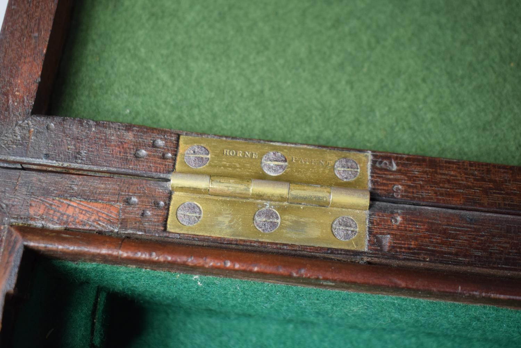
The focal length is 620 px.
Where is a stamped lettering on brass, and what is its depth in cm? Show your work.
Position in the image: (311, 161)
Edges: (291, 158), (332, 164)
Span in pixels = √((332 − 291)² + (164 − 158)²) = 41 px
Physical span ≈ 1.1 cm
Distance from the camera = focal length × physical span ÷ span in pixels = 620 × 1.1 ÷ 41 = 16.6 cm
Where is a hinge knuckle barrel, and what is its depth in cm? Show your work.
Position in the image: (272, 190)
Edges: (172, 181), (367, 199)
Span in pixels = √((367 − 172)² + (199 − 181)²) = 196 px
Physical span ≈ 5.0 cm
Distance from the camera = focal length × physical span ÷ span in pixels = 620 × 5.0 ÷ 196 = 15.8 cm
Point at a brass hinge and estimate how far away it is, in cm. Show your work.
Position in the image: (270, 192)
Edges: (172, 182), (367, 201)
Span in pixels = √((367 − 172)² + (201 − 182)²) = 196 px
Physical span ≈ 5.0 cm
Distance from the camera = focal length × physical span ÷ span in pixels = 620 × 5.0 ÷ 196 = 15.8 cm
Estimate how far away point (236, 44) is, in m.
0.185
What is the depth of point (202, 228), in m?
0.156
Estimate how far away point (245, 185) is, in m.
0.156
